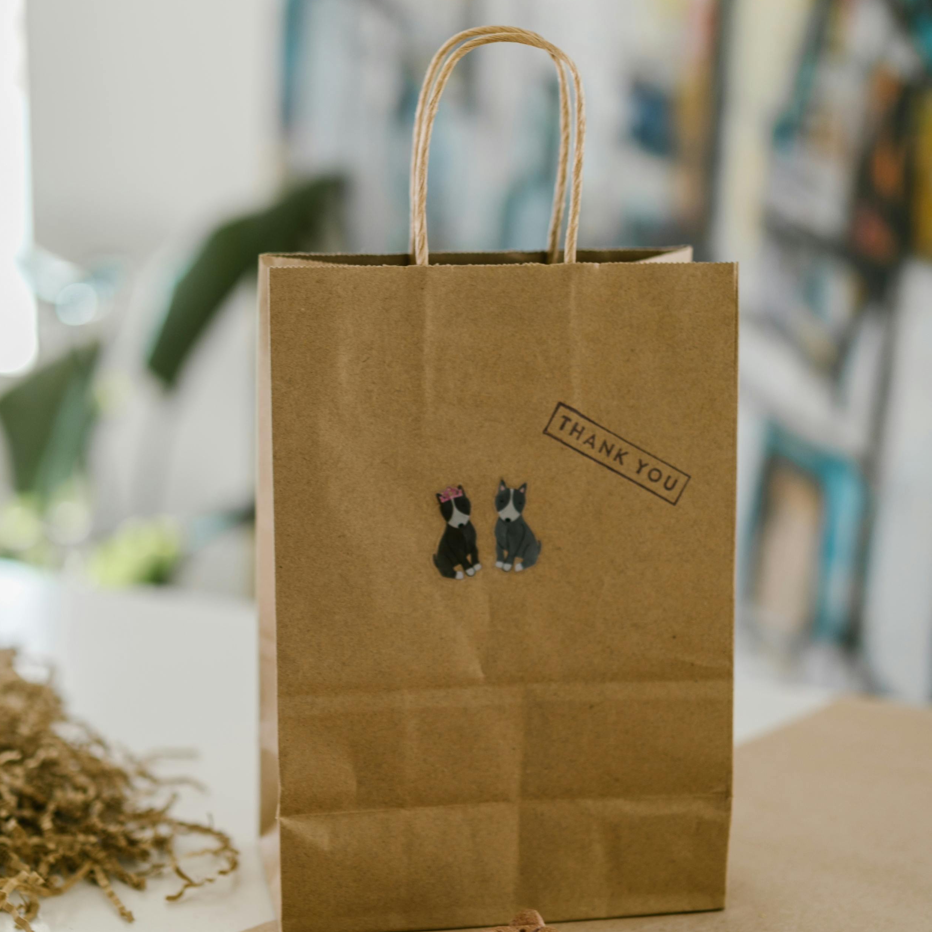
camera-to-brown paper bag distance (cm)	59
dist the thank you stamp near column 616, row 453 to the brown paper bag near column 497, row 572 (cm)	5
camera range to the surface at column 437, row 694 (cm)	60
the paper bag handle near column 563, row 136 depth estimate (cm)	60
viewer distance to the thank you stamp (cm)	60
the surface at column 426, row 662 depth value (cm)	59
